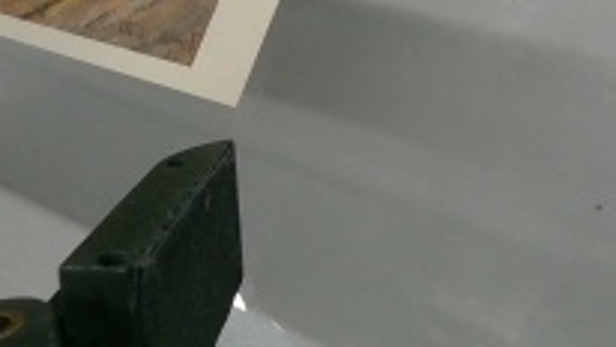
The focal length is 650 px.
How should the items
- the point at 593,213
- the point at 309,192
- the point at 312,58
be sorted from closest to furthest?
the point at 593,213
the point at 309,192
the point at 312,58

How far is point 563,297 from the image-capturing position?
0.153 m

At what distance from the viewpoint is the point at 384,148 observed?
0.632 feet

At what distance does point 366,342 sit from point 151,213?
9.4 cm

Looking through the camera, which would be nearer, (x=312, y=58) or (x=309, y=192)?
(x=309, y=192)

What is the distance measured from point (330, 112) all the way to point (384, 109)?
0.057 feet

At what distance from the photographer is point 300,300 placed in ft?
0.564

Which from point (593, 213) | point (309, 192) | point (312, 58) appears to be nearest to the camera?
point (593, 213)

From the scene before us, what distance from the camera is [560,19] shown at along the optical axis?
20.4 centimetres

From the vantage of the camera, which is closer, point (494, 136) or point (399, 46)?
point (494, 136)

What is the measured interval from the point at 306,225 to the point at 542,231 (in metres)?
0.064

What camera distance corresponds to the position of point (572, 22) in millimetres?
201

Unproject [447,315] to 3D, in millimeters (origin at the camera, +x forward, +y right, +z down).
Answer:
(159, 35, 35)

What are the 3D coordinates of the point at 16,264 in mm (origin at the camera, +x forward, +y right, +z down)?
(204, -84, 26)

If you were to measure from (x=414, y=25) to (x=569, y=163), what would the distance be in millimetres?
75

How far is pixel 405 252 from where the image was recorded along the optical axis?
171 millimetres

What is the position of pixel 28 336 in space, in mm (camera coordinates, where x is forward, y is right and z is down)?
(67, -26, 16)

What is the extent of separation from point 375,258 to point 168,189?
3.73 inches

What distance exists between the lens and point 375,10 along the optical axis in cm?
22.8

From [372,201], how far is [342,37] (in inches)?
2.71

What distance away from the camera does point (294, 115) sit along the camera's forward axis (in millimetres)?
209

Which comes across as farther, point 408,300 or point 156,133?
point 156,133

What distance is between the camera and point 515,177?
0.575ft
